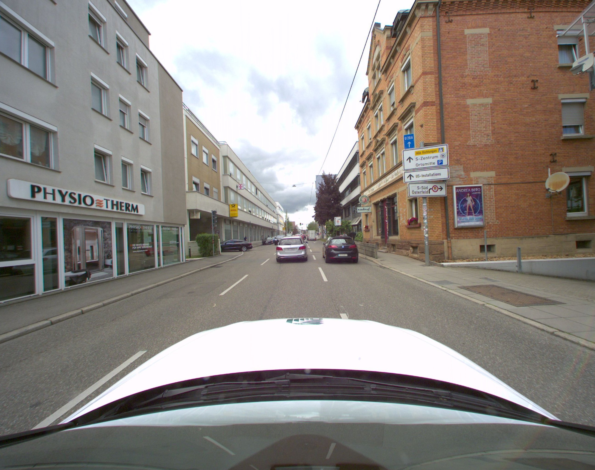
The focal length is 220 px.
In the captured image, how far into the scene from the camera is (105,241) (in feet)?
29.9

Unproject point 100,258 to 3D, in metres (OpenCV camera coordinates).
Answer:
(-8.00, 0.99, 8.84)

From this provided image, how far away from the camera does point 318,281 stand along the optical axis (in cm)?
728

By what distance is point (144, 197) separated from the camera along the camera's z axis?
11261mm

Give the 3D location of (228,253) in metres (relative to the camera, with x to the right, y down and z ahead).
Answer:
(-7.23, 1.94, 21.88)

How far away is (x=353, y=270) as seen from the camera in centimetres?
932

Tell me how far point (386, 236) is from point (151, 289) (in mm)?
13963

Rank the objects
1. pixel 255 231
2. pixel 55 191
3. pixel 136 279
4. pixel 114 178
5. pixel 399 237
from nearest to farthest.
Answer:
pixel 55 191, pixel 136 279, pixel 114 178, pixel 399 237, pixel 255 231

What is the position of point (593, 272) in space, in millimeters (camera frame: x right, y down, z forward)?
(11847, 1573, 9039)

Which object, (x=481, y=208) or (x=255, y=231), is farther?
(x=255, y=231)

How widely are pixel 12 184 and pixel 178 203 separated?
27.0ft

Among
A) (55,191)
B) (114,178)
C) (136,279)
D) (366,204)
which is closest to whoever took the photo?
(55,191)

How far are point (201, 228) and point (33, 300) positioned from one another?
23.1 m

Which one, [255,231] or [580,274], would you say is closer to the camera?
[580,274]

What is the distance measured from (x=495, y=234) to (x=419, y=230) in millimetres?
3062

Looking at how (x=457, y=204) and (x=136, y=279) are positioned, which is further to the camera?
(x=457, y=204)

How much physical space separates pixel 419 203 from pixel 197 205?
17633 millimetres

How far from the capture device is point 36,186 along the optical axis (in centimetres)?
656

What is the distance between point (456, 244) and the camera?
9.95 metres

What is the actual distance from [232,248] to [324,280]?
1896 cm

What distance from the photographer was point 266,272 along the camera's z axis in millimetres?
9511

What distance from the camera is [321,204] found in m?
40.0

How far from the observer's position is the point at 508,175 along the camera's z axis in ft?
32.8
